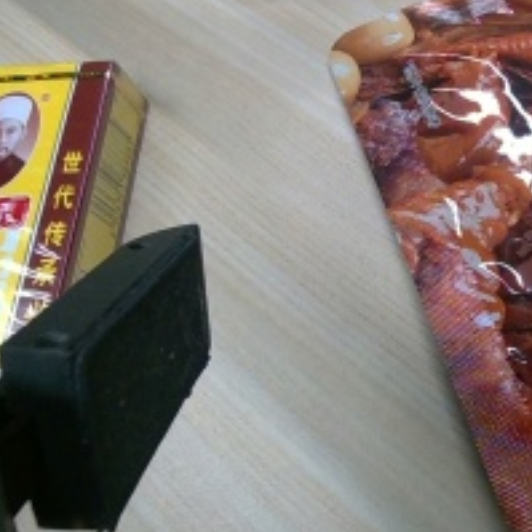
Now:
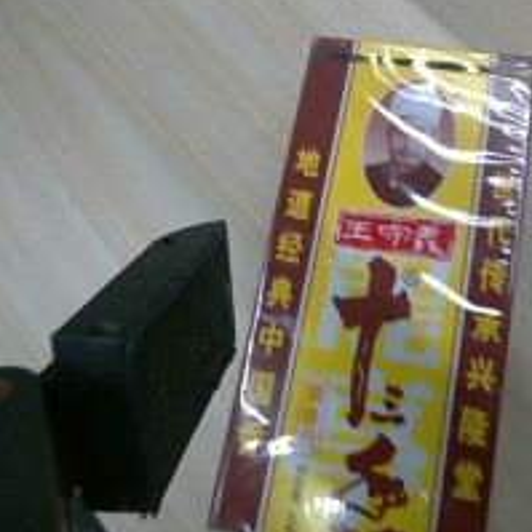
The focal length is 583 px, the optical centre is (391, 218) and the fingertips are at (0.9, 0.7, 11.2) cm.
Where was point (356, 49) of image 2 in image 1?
out of view
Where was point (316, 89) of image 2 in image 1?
out of view
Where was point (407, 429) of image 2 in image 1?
out of view
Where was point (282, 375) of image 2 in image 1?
out of view
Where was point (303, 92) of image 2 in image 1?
out of view
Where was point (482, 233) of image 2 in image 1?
[50, 201]
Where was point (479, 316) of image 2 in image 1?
[40, 267]
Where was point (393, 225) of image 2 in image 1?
out of view
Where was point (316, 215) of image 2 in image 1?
out of view
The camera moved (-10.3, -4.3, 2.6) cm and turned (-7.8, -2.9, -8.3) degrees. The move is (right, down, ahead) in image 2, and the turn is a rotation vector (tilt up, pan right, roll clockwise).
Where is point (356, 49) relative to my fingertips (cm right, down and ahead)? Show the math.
Match in image 1: out of view, so can't triangulate
Depth ≈ 15.0 cm
Right of the camera = (x − centre x) × depth ÷ focal length = (356 − 391) × 15.0 ÷ 583 = -0.9 cm
Down from the camera = (y − centre y) × depth ÷ focal length = (49 − 218) × 15.0 ÷ 583 = -4.3 cm
Offset = (right, down, depth) − fingertips = (-0.9, -4.3, 15.0) − (0.9, 0.7, 11.2) = (-1.8, -5.0, 3.8) cm
Between the fingers? no
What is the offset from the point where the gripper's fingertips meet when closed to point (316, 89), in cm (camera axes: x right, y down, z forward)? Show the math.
Match in image 1: out of view, so can't triangulate
Depth ≈ 14.8 cm
Right of the camera = (x − centre x) × depth ÷ focal length = (316 − 391) × 14.8 ÷ 583 = -1.9 cm
Down from the camera = (y − centre y) × depth ÷ focal length = (89 − 218) × 14.8 ÷ 583 = -3.3 cm
Offset = (right, down, depth) − fingertips = (-1.9, -3.3, 14.8) − (0.9, 0.7, 11.2) = (-2.8, -4.0, 3.6) cm
Between the fingers? no
